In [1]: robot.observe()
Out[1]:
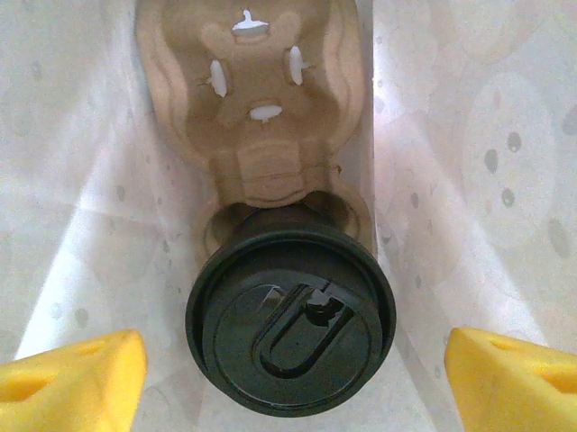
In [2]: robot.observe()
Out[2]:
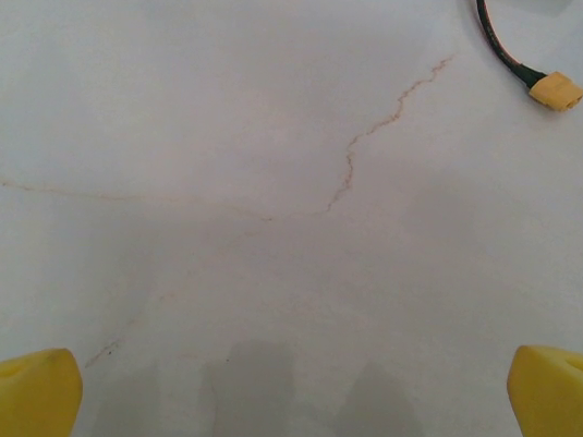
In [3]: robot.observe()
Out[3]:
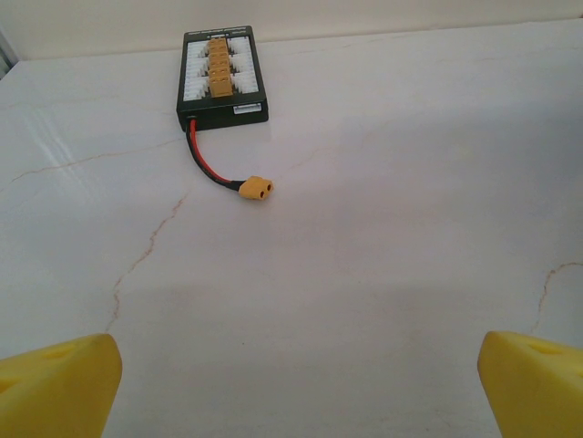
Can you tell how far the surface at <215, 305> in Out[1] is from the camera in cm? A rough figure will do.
Its depth is about 13 centimeters.
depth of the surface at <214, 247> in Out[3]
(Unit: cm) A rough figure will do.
Close to 20 centimeters.
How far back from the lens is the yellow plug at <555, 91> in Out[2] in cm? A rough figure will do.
Its depth is about 18 centimeters.
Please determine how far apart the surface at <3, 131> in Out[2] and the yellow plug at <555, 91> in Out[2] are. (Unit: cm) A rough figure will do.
Approximately 22 centimeters.
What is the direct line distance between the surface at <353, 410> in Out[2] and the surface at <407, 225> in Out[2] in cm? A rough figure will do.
7 centimeters
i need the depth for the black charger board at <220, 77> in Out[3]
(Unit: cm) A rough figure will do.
Around 27 centimeters.
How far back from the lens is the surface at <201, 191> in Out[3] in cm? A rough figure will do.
The surface at <201, 191> in Out[3] sits about 23 centimeters away.
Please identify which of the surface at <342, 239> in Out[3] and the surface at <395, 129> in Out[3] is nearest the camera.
The surface at <342, 239> in Out[3] sits closer.
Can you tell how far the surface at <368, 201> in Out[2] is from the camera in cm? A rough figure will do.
16 centimeters.
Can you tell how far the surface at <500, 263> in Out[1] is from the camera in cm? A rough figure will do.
Maybe 11 centimeters.
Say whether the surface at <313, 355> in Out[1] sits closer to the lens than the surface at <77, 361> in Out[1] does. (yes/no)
no
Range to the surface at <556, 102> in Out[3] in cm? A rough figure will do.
Maybe 27 centimeters.
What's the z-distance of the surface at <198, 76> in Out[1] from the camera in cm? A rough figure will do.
About 18 centimeters from the camera.
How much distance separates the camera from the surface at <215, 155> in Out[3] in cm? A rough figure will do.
About 25 centimeters from the camera.
